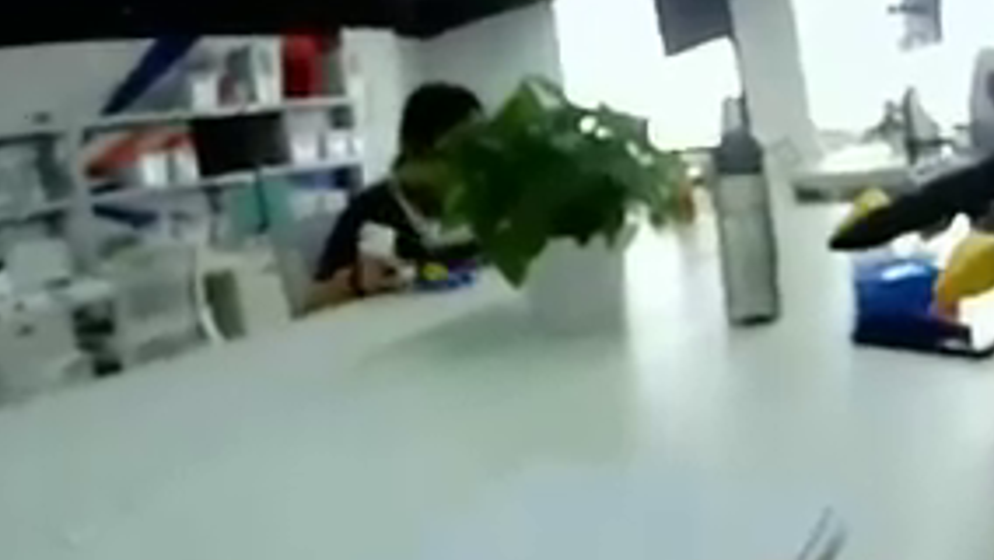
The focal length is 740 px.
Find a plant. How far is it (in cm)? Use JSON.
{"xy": [547, 166], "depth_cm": 90.2}
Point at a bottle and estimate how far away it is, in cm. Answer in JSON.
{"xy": [743, 190], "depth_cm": 84.1}
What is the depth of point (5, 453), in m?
0.78
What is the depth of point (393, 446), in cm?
67.0
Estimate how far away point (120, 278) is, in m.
2.91
